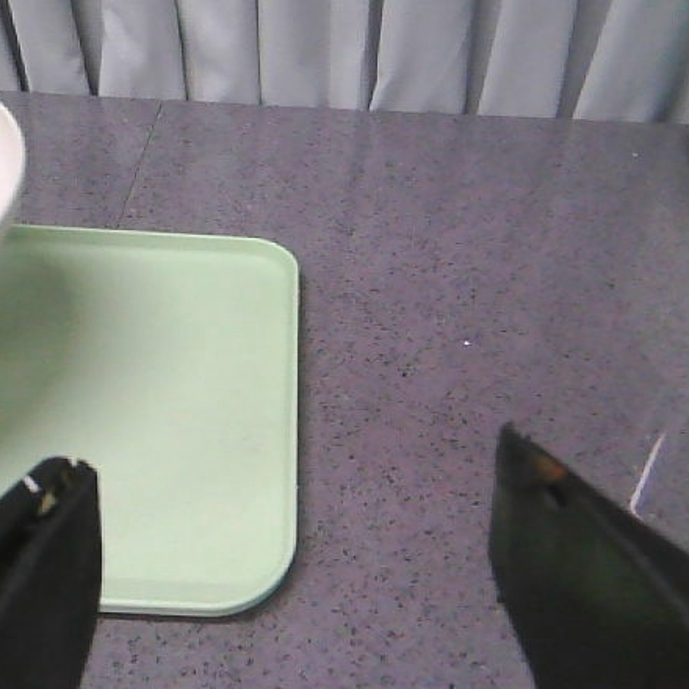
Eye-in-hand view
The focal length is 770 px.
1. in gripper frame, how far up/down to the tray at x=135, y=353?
Down: 11.0 cm
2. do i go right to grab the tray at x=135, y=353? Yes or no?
No
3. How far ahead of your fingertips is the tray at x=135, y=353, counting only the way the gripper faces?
About 29.1 cm
